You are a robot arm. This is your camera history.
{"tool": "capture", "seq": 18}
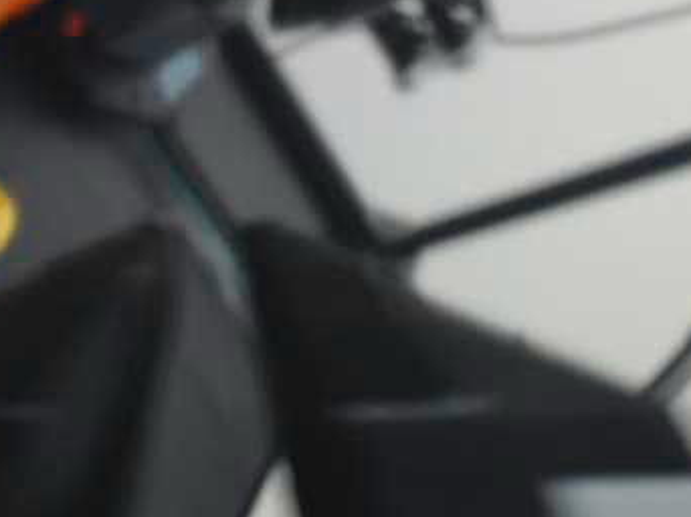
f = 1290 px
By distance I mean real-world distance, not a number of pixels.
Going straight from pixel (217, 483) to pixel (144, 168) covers 21.0 cm.
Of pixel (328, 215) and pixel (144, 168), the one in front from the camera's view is pixel (144, 168).
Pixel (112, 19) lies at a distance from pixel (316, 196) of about 29.2 cm.
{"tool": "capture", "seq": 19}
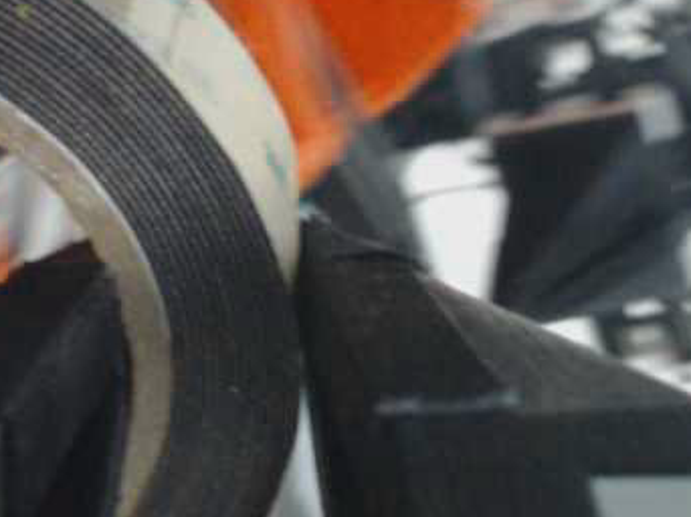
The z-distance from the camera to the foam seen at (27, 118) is 11.8 cm.
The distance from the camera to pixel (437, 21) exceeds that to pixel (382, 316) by 24.9 cm.
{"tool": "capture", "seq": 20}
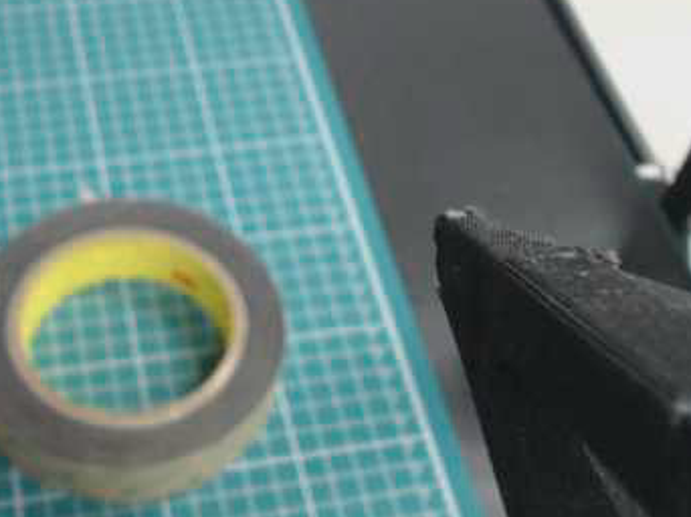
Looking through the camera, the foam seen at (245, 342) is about 46.7 cm away.
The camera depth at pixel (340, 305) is 51.3 cm.
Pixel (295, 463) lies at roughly 46.9 cm from the camera.
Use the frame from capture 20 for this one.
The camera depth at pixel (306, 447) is 47.4 cm.
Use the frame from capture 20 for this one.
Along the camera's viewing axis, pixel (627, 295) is 12.4 cm out.
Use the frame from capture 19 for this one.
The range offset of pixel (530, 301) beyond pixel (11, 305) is 29.1 cm.
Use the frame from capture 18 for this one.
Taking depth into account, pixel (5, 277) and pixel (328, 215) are 38.0 cm apart.
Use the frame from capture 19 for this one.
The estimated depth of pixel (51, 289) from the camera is 12.5 cm.
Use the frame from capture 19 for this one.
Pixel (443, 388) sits 10.1 cm from the camera.
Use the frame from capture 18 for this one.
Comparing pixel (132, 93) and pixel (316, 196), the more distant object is pixel (316, 196).
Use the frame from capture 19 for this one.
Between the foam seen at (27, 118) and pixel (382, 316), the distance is 3.8 cm.
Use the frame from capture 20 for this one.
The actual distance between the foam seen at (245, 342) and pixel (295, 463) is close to 4.7 cm.
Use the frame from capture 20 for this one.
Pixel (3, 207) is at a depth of 52.0 cm.
